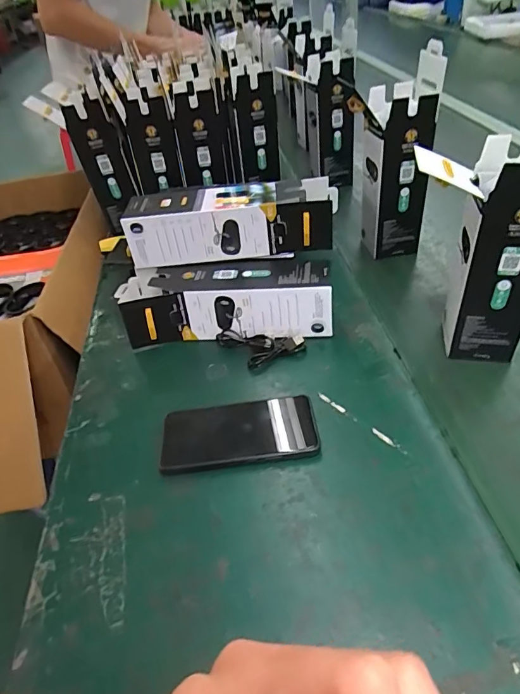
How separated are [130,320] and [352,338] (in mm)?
308

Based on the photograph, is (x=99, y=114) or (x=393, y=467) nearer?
(x=393, y=467)

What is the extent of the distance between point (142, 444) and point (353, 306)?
13.33 inches

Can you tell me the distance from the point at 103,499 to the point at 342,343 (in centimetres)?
33.0

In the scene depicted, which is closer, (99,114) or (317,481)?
(317,481)

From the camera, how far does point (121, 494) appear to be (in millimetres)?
454

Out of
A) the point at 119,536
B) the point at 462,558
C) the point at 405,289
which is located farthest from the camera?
the point at 405,289

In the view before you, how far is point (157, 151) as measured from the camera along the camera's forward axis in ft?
2.48

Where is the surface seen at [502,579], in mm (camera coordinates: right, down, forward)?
(189, 180, 357)

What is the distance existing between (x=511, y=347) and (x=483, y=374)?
44 millimetres

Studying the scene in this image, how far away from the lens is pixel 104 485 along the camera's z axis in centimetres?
46.3

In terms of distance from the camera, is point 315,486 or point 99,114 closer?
point 315,486

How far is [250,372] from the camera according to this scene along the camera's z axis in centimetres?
56.0

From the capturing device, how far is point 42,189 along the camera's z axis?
1.20 meters

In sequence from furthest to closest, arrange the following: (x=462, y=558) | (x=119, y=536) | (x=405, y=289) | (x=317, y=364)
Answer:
(x=405, y=289) → (x=317, y=364) → (x=119, y=536) → (x=462, y=558)

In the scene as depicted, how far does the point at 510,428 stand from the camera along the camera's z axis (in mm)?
472

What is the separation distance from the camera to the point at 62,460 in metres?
0.49

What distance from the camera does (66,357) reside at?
71.6 centimetres

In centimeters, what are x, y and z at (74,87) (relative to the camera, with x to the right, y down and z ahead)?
(-34.7, -48.7, 86.2)

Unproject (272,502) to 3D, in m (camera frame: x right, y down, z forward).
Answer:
(0.012, 0.146, 0.432)

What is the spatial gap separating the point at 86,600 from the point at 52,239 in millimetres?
928

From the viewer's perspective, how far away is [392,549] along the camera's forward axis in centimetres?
38.4

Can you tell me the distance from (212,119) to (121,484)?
0.59m
